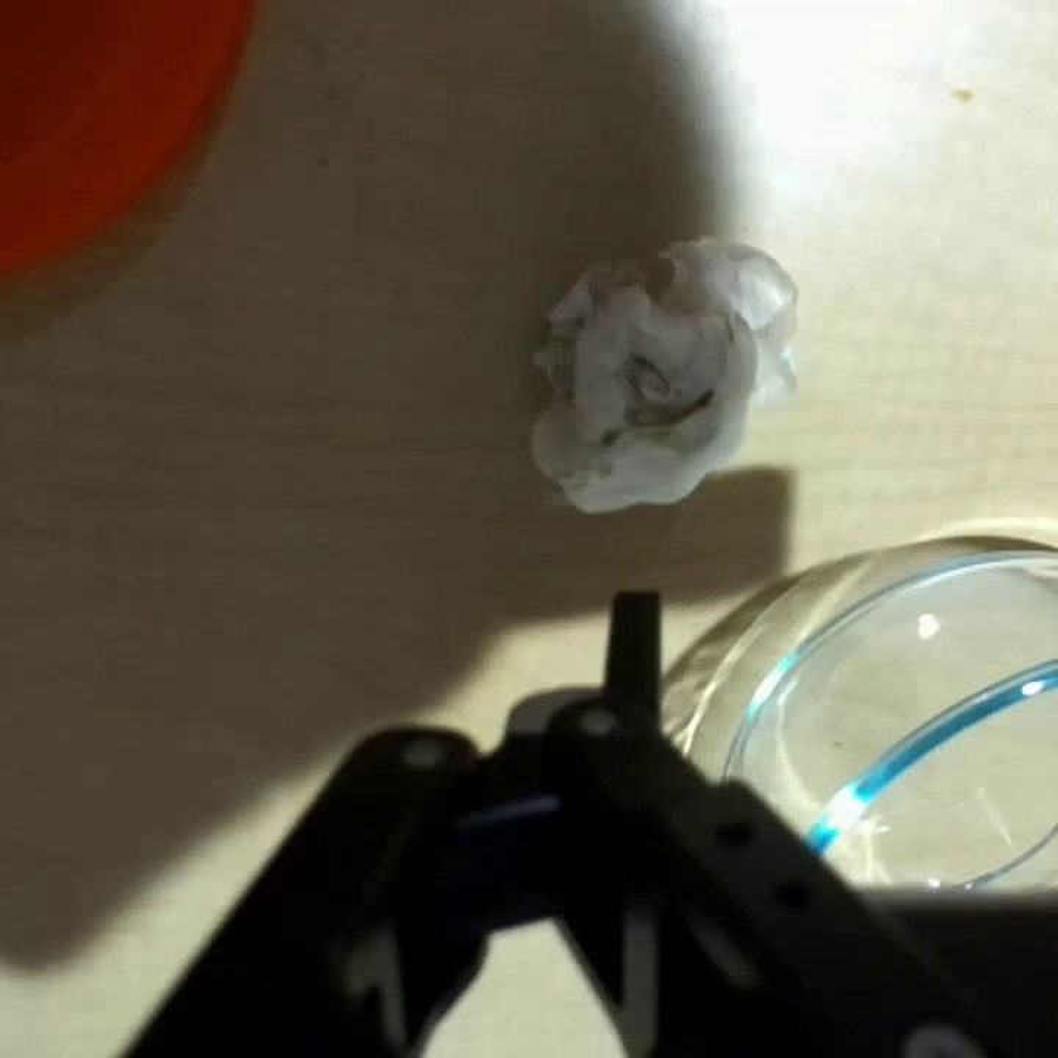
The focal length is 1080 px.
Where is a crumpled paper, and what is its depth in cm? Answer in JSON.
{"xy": [667, 376], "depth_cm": 22.3}
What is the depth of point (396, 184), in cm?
21.3
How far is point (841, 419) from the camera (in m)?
0.25
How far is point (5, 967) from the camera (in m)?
0.27
